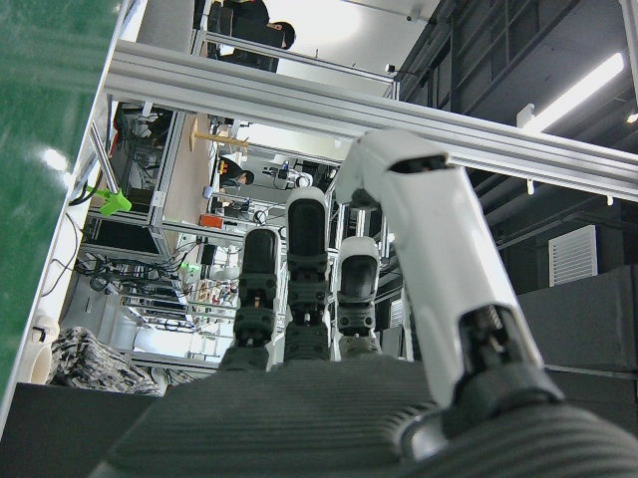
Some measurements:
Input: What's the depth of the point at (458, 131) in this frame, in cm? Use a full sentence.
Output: From the viewpoint of this photo, the point at (458, 131) is 60.5 cm away.
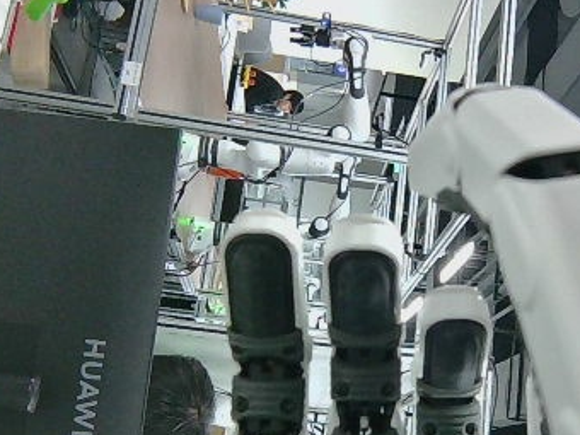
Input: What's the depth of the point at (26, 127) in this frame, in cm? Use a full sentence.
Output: From the viewpoint of this photo, the point at (26, 127) is 81.2 cm away.
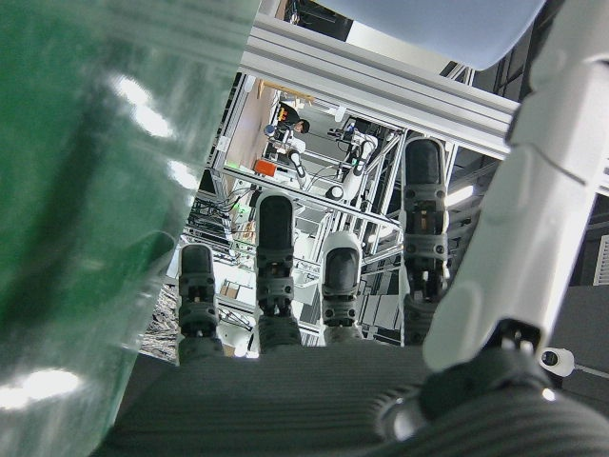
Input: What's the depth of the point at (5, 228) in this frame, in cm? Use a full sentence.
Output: From the viewpoint of this photo, the point at (5, 228) is 9.5 cm away.
